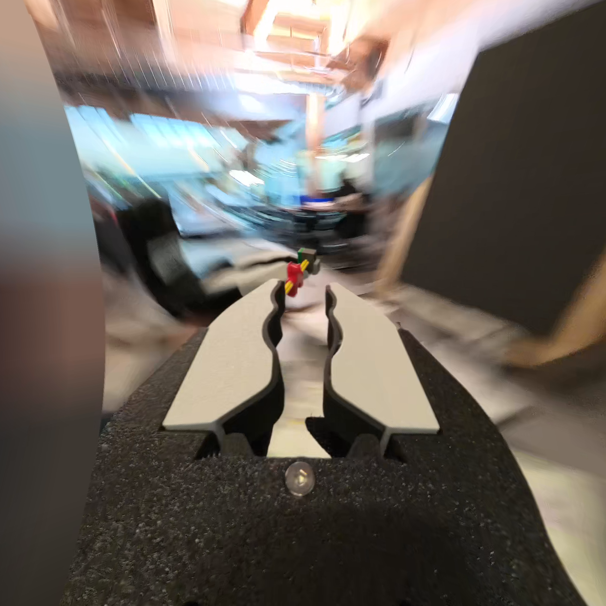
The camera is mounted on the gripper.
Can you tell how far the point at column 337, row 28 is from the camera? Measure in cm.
It's roughly 378.0 cm from the lens.
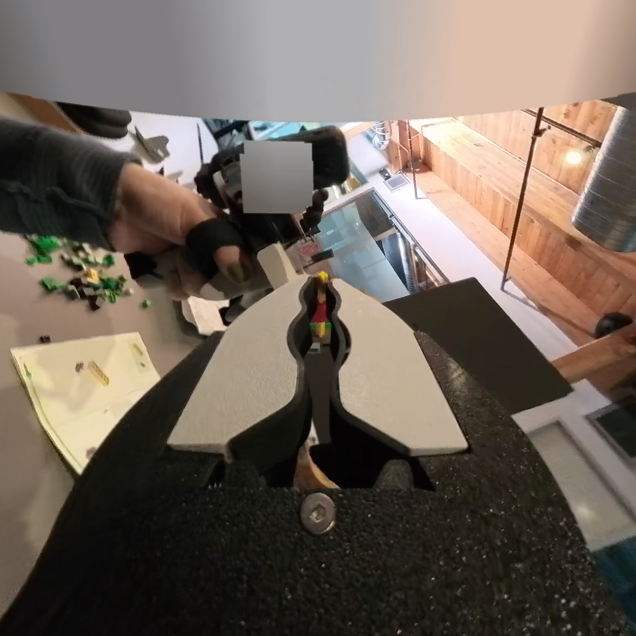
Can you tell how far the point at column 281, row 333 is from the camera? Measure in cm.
It's roughly 9.4 cm from the lens.
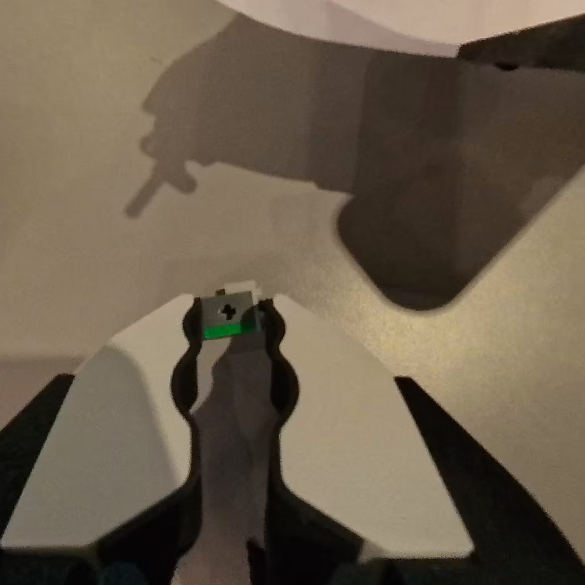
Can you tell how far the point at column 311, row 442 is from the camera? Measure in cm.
It's roughly 7.9 cm from the lens.
